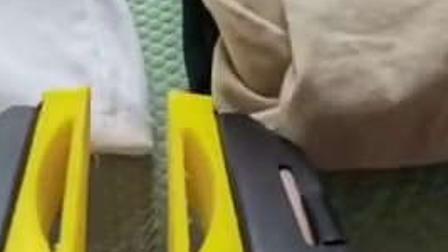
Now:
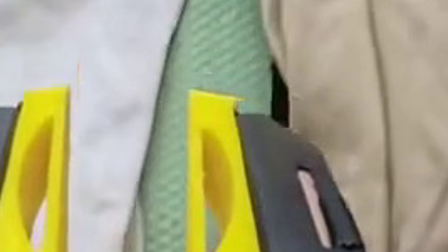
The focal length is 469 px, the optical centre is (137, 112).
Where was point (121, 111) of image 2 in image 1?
out of view
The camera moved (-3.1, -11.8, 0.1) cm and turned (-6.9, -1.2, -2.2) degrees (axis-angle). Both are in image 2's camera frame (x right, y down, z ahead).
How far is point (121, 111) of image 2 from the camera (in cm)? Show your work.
Match in image 1: out of view, so can't triangulate
Depth by eye ≈ 25.3 cm
